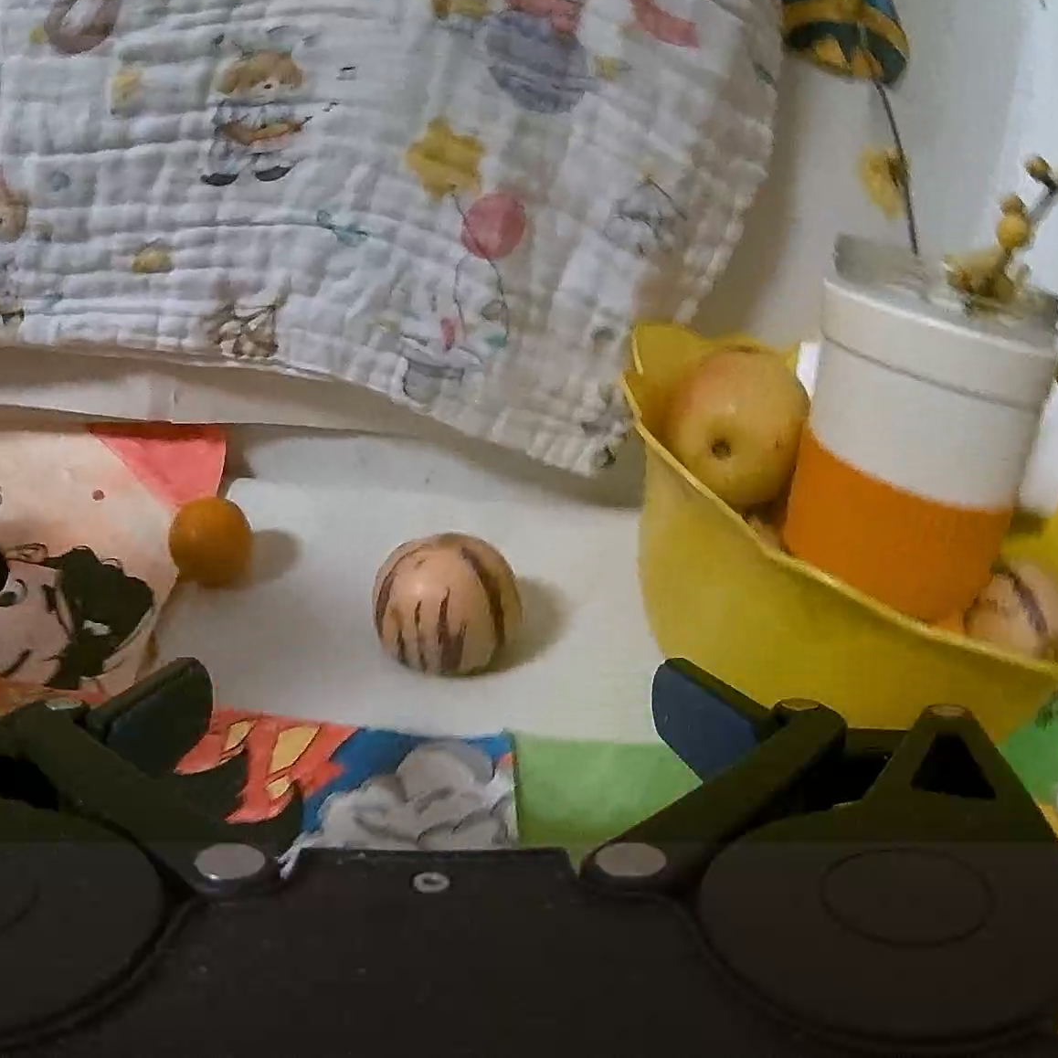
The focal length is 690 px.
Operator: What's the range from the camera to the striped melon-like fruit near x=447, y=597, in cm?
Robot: approximately 21.6 centimeters
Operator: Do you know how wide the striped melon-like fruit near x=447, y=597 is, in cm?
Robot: approximately 4.9 centimeters
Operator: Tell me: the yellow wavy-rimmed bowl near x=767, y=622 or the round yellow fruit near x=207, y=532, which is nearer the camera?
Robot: the yellow wavy-rimmed bowl
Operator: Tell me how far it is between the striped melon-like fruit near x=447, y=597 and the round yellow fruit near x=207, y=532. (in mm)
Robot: approximately 100 millimeters
